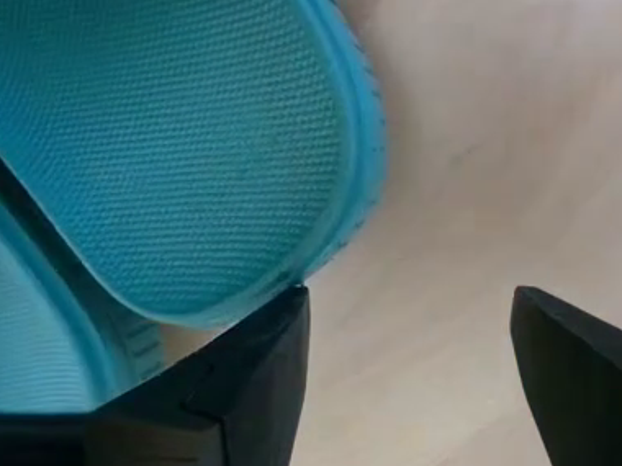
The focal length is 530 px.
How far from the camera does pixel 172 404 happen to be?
6.2 cm

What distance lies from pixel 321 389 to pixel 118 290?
5.9cm

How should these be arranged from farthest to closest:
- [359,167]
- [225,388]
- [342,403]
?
[342,403], [359,167], [225,388]

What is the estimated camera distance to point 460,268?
12.8 cm

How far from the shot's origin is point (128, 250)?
0.418 feet

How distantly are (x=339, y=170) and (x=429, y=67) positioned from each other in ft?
0.112

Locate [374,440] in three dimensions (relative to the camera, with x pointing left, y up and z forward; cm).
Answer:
(-1.7, -5.7, 14.5)

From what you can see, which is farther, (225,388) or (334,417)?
(334,417)

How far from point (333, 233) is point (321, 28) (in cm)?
4.2

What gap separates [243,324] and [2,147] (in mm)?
84

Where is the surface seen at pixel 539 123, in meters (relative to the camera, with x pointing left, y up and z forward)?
(-0.052, 0.025, 0.115)

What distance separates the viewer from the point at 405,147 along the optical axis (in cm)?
12.5

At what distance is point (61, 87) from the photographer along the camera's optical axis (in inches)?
4.85

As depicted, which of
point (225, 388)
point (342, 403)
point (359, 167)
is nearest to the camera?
point (225, 388)

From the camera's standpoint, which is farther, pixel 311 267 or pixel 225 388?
pixel 311 267

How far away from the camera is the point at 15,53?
123 mm

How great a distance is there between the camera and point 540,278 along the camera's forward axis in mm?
123

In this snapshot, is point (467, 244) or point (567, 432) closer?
point (567, 432)

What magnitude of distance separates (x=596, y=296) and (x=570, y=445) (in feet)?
0.203

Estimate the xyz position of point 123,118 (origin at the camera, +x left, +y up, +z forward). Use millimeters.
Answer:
(42, 26, 121)

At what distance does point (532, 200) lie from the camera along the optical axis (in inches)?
4.71

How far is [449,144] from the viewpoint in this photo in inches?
4.80

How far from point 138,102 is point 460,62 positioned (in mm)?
73
